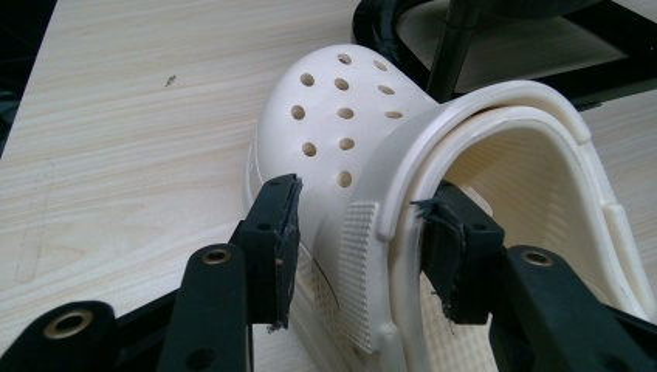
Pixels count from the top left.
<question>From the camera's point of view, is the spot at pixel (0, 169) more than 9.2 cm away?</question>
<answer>Yes</answer>
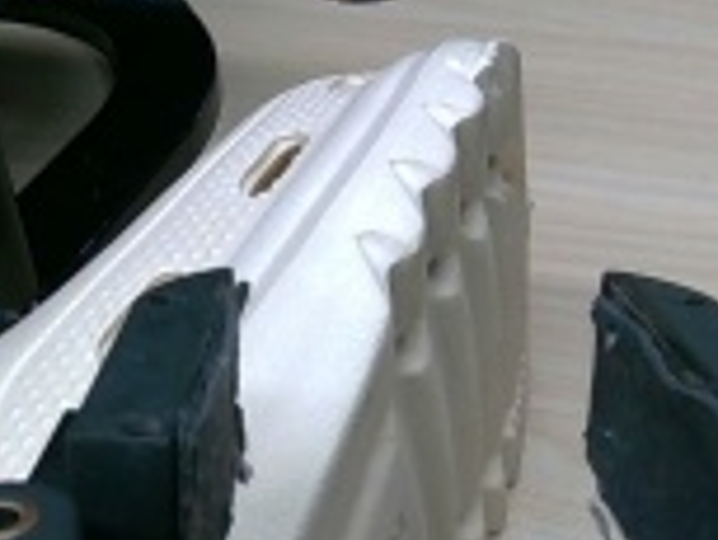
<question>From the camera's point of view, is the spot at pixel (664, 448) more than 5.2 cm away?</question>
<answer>Yes</answer>
